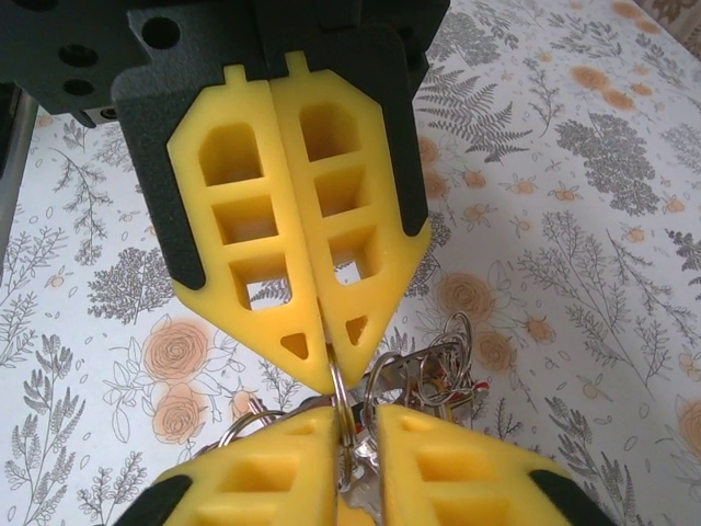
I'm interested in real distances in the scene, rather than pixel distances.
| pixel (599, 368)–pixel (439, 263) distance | 12.6 centimetres |
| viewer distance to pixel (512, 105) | 42.4 centimetres |
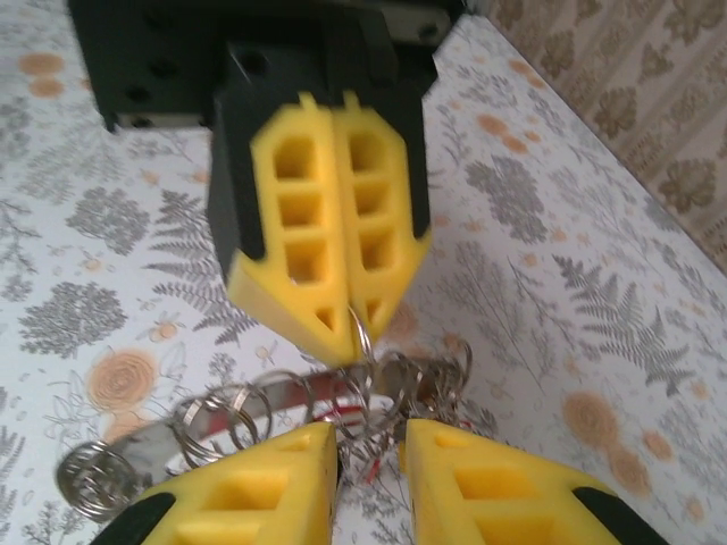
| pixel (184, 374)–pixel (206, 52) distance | 24.0 centimetres |
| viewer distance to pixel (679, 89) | 52.4 centimetres |
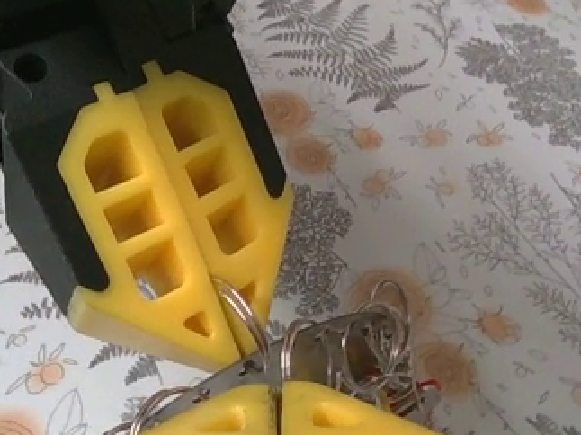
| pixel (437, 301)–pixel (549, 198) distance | 10.6 centimetres |
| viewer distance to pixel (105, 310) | 13.5 centimetres |
